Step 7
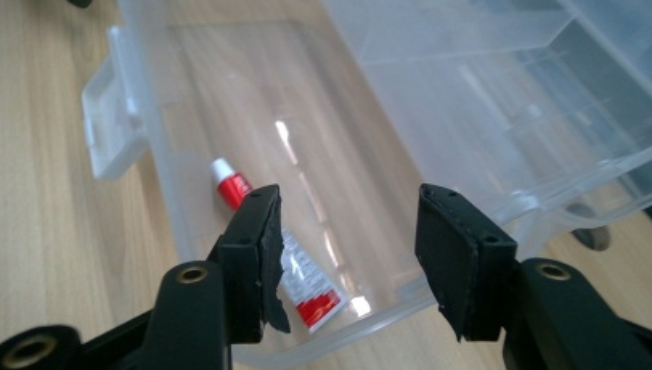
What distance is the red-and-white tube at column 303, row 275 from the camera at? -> 23.5cm
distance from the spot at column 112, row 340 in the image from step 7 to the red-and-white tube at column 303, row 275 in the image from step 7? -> 17.8cm
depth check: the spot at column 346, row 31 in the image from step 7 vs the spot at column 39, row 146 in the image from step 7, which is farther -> the spot at column 346, row 31 in the image from step 7
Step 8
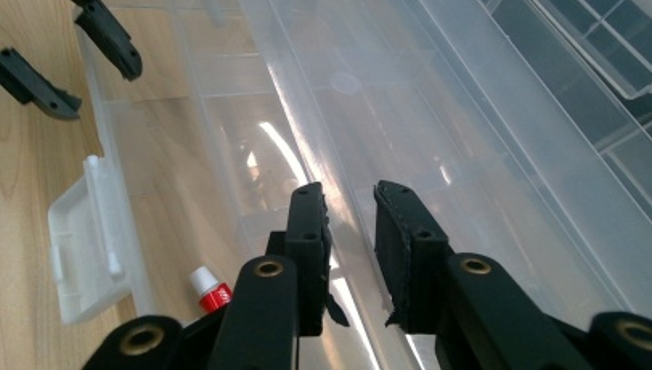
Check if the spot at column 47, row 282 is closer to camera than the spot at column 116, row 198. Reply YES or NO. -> NO
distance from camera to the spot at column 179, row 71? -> 33.8cm
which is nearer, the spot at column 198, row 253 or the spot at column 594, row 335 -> the spot at column 594, row 335
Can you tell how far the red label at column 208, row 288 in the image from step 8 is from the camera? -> 23.0cm
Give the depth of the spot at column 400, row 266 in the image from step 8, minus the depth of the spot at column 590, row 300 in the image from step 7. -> 2.1cm
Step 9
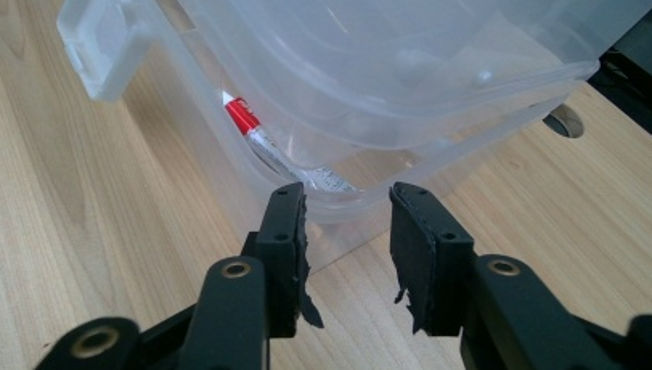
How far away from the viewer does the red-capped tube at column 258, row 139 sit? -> 22.3cm
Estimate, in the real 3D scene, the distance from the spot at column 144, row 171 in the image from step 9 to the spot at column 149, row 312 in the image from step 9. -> 8.7cm
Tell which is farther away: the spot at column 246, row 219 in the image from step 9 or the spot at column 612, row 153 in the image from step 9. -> the spot at column 612, row 153 in the image from step 9
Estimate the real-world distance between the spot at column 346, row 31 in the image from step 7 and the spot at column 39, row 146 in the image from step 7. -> 30.6cm
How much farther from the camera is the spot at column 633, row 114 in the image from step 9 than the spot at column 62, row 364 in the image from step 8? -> 133.0cm
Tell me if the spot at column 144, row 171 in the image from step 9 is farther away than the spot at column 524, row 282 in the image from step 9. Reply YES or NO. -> YES
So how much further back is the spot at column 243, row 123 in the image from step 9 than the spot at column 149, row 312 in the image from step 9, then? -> 5.0cm
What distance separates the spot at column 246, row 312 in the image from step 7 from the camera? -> 7.5cm
